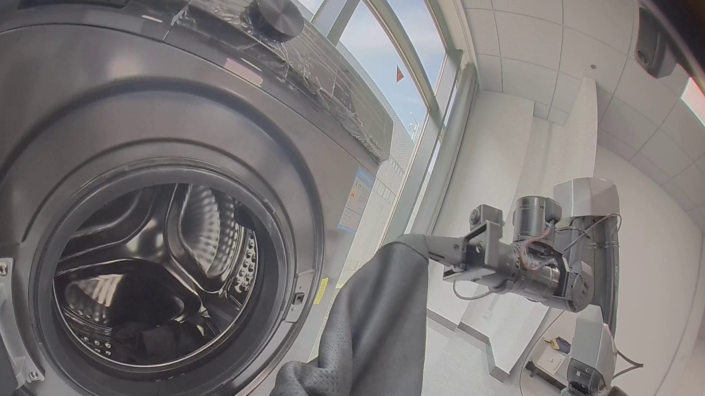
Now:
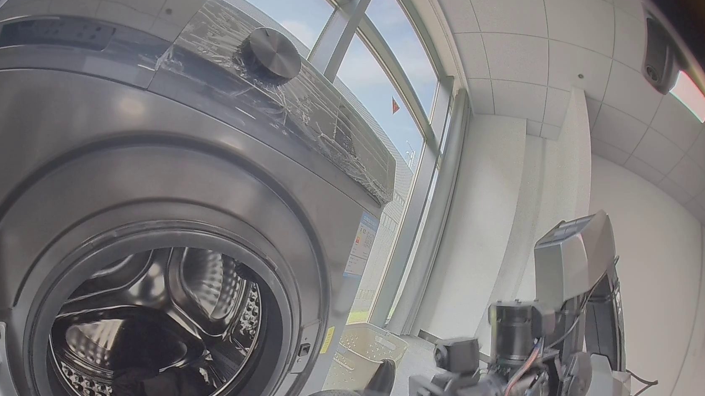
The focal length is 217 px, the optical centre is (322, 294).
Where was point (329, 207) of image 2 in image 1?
[325, 158]
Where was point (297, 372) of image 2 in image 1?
[292, 321]
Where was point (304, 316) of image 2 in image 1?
[299, 263]
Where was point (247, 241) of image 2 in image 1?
[247, 183]
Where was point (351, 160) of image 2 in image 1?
[348, 114]
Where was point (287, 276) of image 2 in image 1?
[284, 221]
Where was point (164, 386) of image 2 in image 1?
[162, 337]
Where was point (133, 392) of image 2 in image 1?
[132, 345]
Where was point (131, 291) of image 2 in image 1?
[130, 246]
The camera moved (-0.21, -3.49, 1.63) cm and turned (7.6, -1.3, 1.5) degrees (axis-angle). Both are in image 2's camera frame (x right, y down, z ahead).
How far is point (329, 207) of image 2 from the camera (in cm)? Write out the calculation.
In image 1: (325, 158)
Lens distortion: too large to triangulate
Depth by eye ≈ 26.8 cm
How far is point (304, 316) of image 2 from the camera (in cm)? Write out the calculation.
In image 1: (299, 263)
Lens distortion: small
Without the rotation = (299, 263) rotated by (-7.6, 1.3, -1.5) degrees = (304, 293)
Disparity in y = 293 - 316 = -23 px
Pixels from centre = 293 - 294 = -1 px
Depth = (focal length * move down - pixels from centre * move ahead) / disparity = (217 * (-3.49) - (-1) * 1.63) / (-23) = (-757.33 - (-1.63)) / (-23) = -755.7 / (-23) = 32.9 cm
